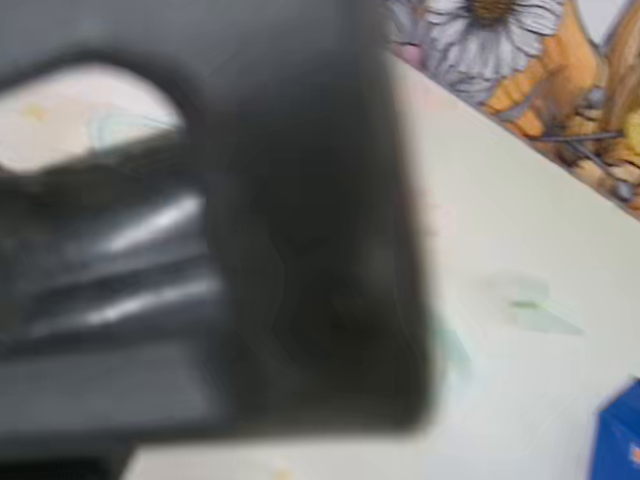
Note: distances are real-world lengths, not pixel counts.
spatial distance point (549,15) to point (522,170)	12.3 cm
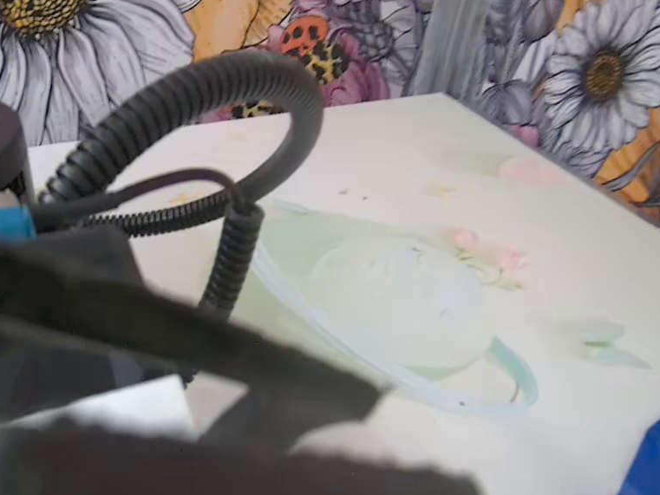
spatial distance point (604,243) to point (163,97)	45.0 cm
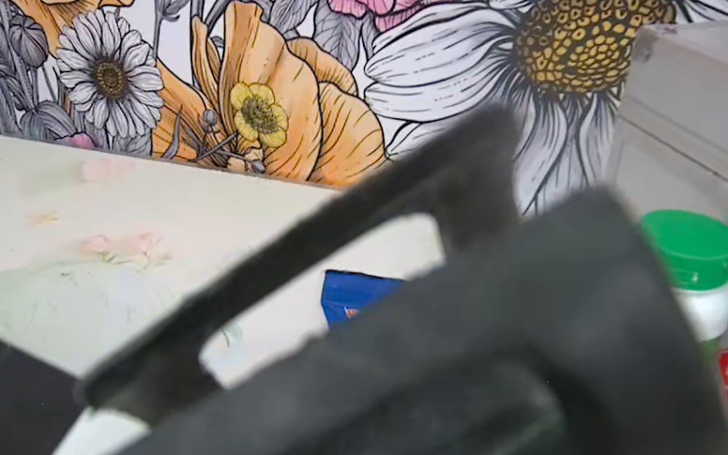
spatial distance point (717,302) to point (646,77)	11.9 cm
